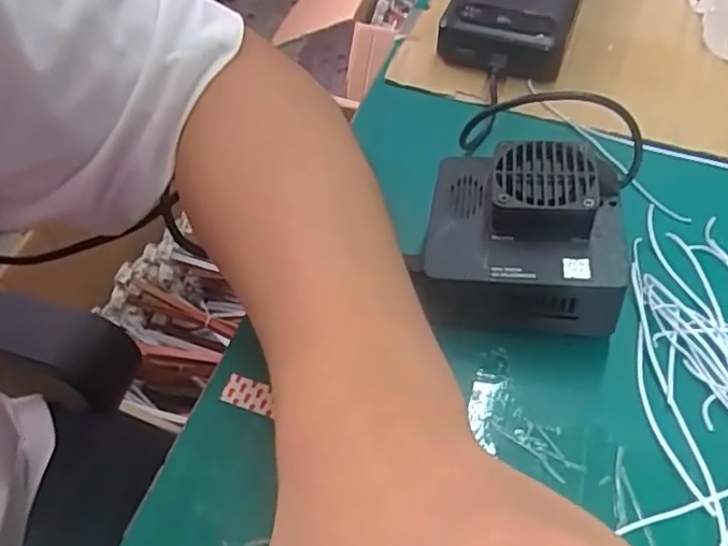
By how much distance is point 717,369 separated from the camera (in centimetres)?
25.4

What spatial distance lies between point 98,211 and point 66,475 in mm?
241

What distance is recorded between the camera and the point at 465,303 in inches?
10.41

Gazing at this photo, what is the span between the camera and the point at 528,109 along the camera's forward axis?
0.360 m

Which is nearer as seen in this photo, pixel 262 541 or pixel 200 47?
pixel 262 541

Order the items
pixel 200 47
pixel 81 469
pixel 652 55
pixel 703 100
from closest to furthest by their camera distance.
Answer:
pixel 200 47
pixel 703 100
pixel 652 55
pixel 81 469

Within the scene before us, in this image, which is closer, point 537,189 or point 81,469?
point 537,189

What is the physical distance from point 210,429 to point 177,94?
139 mm

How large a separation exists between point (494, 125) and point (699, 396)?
169mm

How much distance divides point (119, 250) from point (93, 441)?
695 mm

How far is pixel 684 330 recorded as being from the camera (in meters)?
0.270

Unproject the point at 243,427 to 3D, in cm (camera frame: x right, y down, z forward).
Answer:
(-4.5, 5.8, 25.1)

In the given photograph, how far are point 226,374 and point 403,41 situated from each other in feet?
0.820

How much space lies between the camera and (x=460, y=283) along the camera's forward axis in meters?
0.253

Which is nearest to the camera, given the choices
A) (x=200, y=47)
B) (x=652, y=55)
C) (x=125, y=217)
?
(x=200, y=47)

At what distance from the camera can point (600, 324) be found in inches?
10.28

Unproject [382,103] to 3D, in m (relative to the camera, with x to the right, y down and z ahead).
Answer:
(0.011, -0.100, 0.392)

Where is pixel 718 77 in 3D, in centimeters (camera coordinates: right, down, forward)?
(20.1, -11.1, 37.7)

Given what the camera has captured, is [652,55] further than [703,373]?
Yes

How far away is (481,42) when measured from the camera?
375 millimetres

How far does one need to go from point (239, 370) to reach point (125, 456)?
25.9 cm

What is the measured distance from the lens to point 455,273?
252mm

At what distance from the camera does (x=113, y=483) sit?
0.469 meters
